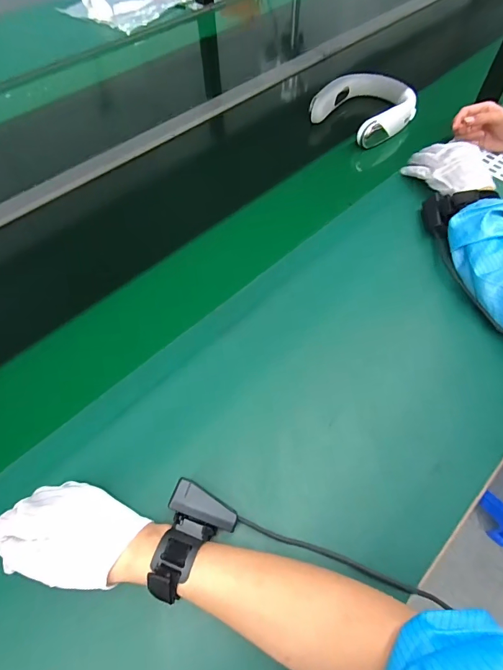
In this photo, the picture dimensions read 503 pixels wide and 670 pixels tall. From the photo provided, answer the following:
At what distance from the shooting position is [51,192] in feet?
2.563

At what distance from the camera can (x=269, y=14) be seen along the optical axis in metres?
1.535

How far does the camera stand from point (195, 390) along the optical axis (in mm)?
473

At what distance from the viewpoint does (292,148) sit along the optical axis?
1.541 metres

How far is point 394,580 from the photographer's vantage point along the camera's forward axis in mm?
369

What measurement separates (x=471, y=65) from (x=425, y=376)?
939mm

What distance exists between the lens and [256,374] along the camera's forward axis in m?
0.484

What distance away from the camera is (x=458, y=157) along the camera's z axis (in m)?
0.614

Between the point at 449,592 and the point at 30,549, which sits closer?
the point at 30,549

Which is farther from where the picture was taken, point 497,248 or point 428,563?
point 497,248

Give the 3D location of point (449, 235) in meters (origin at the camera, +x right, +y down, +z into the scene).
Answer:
(0.306, -0.154, 0.572)

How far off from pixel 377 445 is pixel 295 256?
0.295m

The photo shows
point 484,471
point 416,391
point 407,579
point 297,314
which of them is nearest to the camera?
point 407,579

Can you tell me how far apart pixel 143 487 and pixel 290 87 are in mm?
1909

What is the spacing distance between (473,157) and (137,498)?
28.08 inches

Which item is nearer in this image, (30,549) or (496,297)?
(30,549)

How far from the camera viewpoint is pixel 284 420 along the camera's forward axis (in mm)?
460

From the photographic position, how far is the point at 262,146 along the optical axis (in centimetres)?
150.8

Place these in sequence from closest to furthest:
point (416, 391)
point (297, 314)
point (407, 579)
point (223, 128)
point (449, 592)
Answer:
point (407, 579), point (416, 391), point (297, 314), point (449, 592), point (223, 128)

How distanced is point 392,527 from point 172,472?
249 mm

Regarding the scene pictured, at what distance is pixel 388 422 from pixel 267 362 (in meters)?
0.164

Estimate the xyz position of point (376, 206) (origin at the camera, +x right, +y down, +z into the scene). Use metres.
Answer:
(0.219, -0.224, 0.647)

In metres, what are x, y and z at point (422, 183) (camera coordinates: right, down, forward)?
(0.306, -0.272, 0.662)
